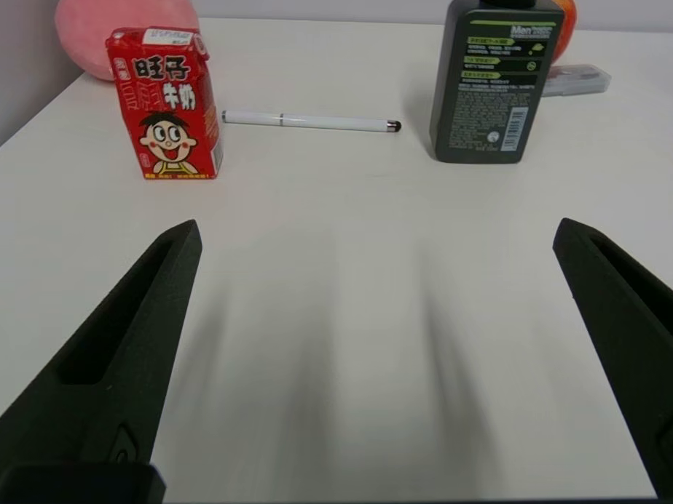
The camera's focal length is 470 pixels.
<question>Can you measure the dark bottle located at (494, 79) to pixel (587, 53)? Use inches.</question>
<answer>12.2 in.</answer>
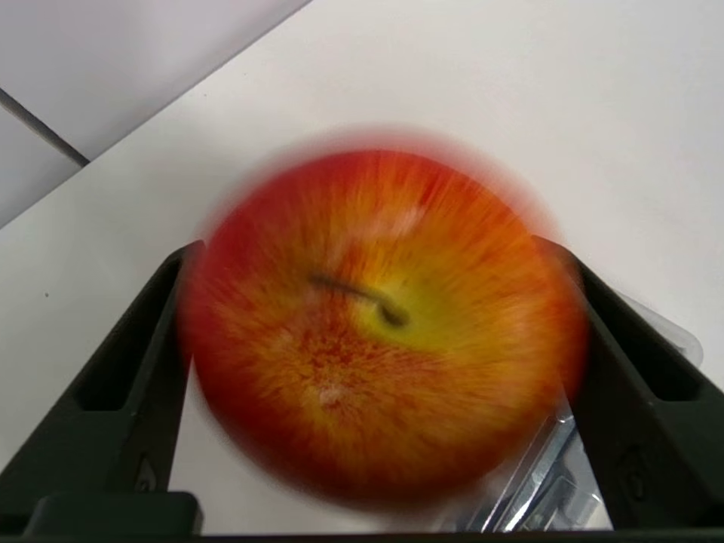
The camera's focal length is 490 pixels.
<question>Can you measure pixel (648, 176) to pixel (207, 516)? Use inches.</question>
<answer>7.5 in.</answer>
